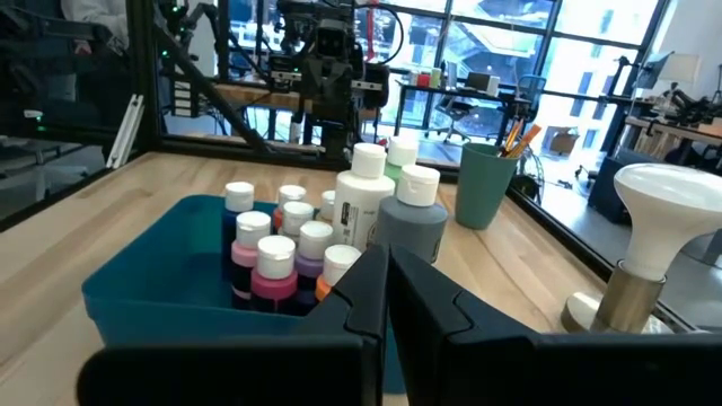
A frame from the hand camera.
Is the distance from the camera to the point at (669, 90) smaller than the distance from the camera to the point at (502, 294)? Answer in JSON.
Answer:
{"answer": false}
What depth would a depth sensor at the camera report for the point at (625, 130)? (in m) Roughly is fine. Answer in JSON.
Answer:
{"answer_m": 3.9}
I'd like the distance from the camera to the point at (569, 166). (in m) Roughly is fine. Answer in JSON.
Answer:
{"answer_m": 4.7}
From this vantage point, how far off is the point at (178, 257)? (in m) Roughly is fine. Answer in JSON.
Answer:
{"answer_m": 0.4}
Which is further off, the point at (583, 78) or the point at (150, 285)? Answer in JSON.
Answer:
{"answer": "point at (583, 78)"}
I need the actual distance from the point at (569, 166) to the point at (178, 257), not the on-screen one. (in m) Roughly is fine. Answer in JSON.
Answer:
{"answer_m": 5.2}
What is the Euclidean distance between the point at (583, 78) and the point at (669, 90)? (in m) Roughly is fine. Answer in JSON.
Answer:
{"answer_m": 1.2}
